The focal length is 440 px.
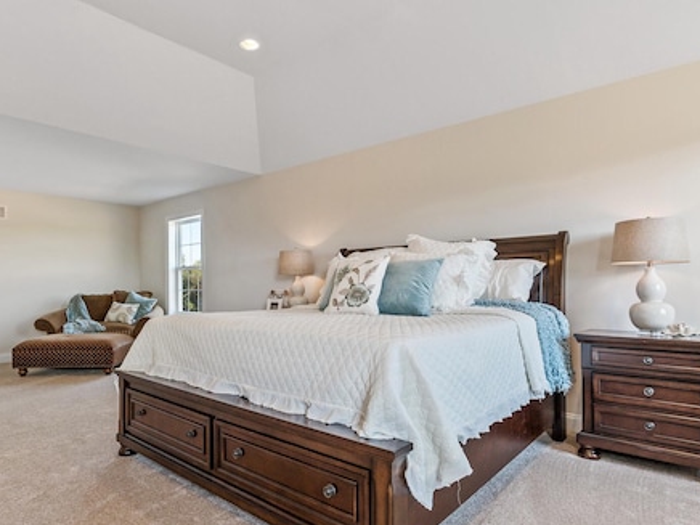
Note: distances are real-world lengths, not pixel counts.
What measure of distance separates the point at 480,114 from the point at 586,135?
0.77 meters

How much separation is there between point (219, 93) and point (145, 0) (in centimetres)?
119

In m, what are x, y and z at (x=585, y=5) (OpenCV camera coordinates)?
(1.37, -1.52, 2.81)

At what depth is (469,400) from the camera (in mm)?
1829

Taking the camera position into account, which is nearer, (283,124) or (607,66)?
(607,66)

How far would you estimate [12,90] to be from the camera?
293 cm

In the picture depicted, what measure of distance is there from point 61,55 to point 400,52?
244cm

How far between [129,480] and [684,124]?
3816mm

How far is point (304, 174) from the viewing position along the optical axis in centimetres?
478

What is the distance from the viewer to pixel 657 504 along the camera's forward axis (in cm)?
215

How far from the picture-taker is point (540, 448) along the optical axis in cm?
288

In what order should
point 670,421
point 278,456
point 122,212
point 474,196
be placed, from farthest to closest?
point 122,212 > point 474,196 > point 670,421 > point 278,456

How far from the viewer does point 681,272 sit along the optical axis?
2905 millimetres

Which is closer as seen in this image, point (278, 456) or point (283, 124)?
point (278, 456)

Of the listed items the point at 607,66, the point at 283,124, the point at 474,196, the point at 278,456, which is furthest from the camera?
the point at 283,124

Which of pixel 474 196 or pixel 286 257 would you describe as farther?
pixel 286 257

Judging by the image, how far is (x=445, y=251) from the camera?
329 centimetres

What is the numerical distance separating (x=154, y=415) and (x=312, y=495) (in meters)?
1.17

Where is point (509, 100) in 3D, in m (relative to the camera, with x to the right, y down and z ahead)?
(1.16, -1.20, 3.44)

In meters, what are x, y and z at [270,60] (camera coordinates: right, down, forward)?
(-0.68, -1.68, 3.65)

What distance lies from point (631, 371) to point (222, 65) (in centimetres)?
370

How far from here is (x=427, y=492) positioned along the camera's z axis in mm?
1458

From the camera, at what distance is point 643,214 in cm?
300
